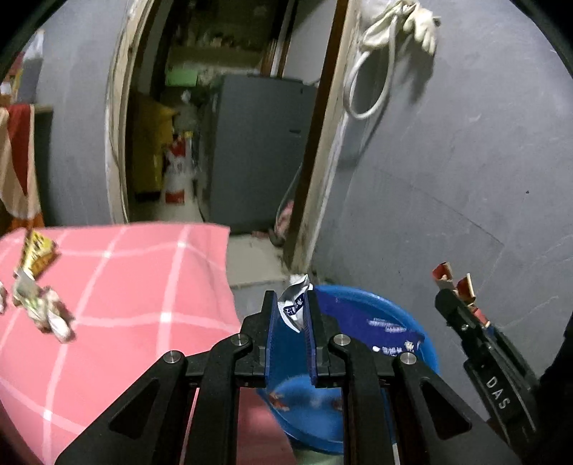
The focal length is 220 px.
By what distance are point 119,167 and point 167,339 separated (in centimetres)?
61.7

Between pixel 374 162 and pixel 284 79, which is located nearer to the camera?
pixel 374 162

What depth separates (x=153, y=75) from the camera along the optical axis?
41.57 inches

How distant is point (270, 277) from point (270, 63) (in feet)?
5.485

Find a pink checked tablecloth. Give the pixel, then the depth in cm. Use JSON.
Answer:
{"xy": [125, 286], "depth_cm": 16.9}

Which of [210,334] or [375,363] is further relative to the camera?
[210,334]

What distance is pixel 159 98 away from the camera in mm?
1183

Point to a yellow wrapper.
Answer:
(38, 252)

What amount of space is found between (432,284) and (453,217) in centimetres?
20.1

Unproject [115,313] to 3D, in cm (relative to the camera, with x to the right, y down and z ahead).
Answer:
(-15.1, 6.3, 14.1)

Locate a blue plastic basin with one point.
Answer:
(365, 304)

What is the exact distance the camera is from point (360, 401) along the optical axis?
0.045m

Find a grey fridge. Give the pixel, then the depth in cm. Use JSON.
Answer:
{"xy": [258, 150], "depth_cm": 98.5}

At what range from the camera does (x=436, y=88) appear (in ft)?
1.341

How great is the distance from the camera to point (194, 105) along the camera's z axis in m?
1.192

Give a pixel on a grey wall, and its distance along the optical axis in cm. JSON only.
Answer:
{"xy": [448, 179], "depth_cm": 45.6}

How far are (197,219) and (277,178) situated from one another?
1.893ft

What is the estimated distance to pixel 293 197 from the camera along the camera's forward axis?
3.891 feet

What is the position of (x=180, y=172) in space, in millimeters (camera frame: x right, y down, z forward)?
(-739, -471, 1334)

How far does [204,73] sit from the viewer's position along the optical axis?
4.101 ft

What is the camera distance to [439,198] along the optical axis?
49.1 centimetres

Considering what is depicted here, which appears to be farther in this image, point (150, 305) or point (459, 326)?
point (150, 305)
